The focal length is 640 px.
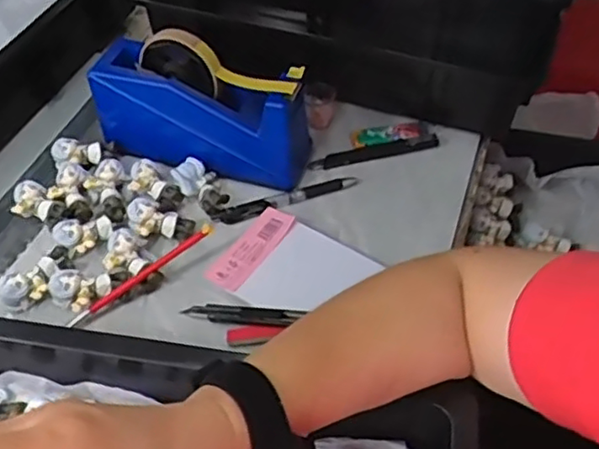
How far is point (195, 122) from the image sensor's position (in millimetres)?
572

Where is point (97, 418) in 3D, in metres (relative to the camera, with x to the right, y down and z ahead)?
(-0.081, 0.077, 0.256)

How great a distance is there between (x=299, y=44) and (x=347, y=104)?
0.08m

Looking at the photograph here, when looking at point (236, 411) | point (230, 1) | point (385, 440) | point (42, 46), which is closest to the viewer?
point (236, 411)

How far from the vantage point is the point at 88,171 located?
0.62 meters

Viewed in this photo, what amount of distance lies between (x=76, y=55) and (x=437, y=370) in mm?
538

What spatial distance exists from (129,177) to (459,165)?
1.005 ft

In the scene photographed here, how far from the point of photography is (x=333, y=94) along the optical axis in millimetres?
626

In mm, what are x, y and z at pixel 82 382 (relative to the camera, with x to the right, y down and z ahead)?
(-148, 109, 440)

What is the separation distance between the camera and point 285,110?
21.13 inches

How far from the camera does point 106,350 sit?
0.41 m

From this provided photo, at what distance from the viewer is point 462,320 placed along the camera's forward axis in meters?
0.38

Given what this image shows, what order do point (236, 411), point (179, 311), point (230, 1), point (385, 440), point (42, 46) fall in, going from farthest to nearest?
point (42, 46)
point (230, 1)
point (179, 311)
point (385, 440)
point (236, 411)

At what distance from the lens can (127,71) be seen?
1.863ft

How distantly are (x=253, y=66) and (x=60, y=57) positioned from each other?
218 mm

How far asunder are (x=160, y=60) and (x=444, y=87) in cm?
25.1

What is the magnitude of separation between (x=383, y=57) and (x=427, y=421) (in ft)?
1.01

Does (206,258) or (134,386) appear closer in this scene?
(134,386)

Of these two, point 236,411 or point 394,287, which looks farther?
point 394,287

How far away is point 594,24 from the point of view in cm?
73.1

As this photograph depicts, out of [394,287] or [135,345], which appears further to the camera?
[135,345]

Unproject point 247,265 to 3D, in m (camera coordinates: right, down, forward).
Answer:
(-0.043, 0.034, 0.540)

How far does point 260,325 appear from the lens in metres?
0.50
